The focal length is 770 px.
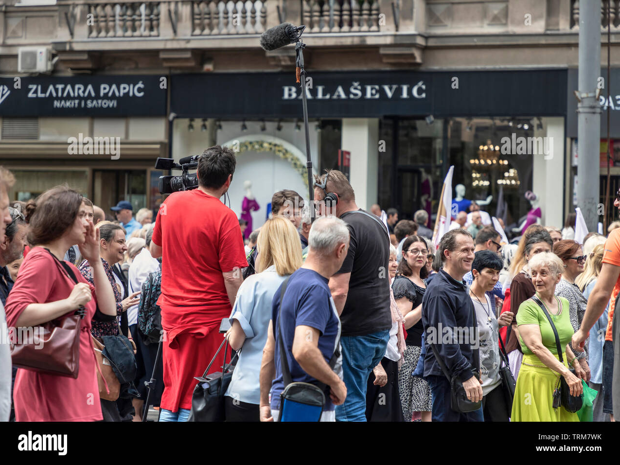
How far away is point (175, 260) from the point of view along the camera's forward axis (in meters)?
4.95

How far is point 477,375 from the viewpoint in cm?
525

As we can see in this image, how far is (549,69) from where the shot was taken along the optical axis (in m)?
15.8

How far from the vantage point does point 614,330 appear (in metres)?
4.43

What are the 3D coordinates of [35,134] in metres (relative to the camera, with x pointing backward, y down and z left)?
(-18.92, -2.42, 6.76)

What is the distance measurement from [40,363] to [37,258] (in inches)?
19.4

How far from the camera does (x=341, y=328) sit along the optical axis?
4813 millimetres

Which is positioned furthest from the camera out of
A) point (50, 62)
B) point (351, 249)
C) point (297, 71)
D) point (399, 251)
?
point (50, 62)

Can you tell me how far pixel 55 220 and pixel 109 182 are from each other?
51.0 ft

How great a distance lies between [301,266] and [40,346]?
1.44 metres

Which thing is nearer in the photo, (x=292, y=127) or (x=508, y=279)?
(x=508, y=279)

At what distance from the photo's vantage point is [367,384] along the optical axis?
18.6 feet

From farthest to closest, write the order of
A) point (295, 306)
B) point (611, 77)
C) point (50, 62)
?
point (50, 62)
point (611, 77)
point (295, 306)

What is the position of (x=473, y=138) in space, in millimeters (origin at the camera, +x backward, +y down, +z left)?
(-16517, -2010, -3520)

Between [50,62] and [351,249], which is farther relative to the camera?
[50,62]

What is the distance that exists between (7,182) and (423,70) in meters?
14.1

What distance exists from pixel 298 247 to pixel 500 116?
498 inches

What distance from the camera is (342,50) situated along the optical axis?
1684 centimetres

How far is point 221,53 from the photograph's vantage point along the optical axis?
57.8 feet

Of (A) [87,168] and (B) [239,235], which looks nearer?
(B) [239,235]

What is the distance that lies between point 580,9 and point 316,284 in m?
7.89

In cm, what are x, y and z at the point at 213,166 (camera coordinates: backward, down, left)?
(-500, -43, 63)

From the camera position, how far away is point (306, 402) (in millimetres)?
3664
